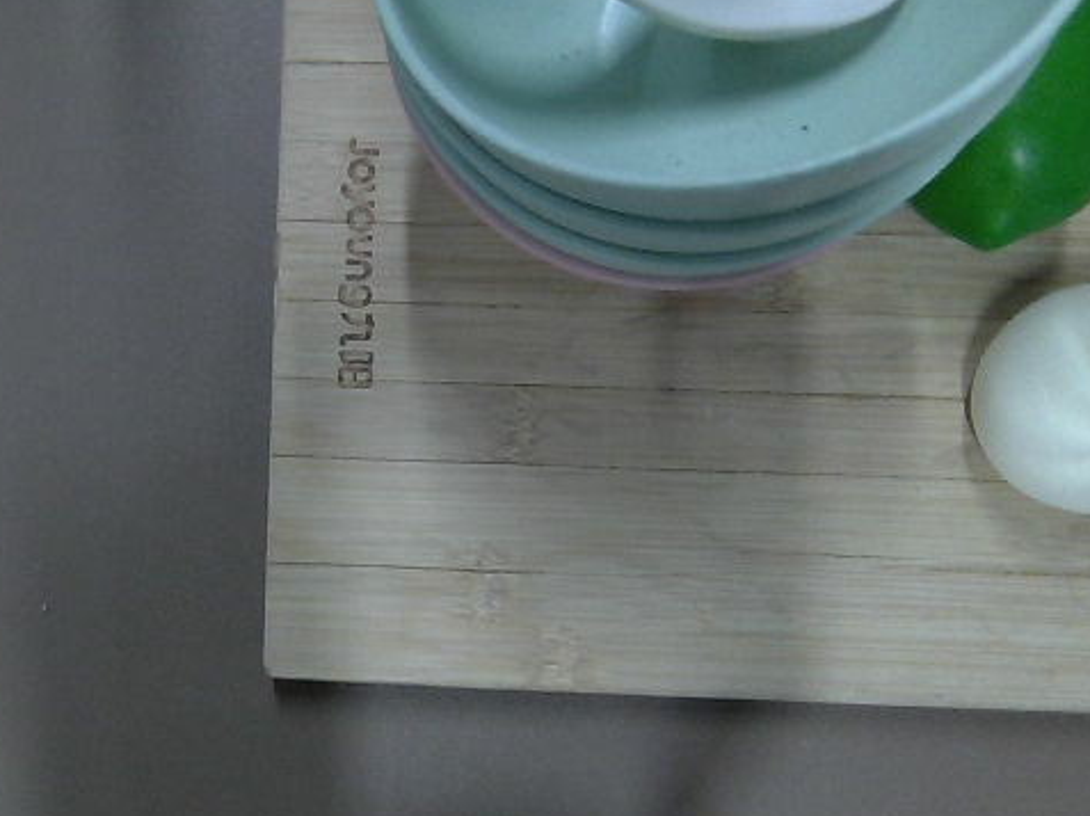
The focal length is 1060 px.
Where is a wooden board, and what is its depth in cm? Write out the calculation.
Position in the image: (583, 488)
Edge pixels: (276, 324), (982, 351)
Size in the image = sqrt((982 - 276)**2 + (351 - 324)**2) = 707 px
Physical size ~ 19.9 cm
Distance from the camera = focal length * physical size / size in the image = 1060 * 19.9 / 707 = 29.8 cm
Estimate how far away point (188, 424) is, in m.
0.321
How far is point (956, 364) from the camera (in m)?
0.295
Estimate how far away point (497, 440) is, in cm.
30.2
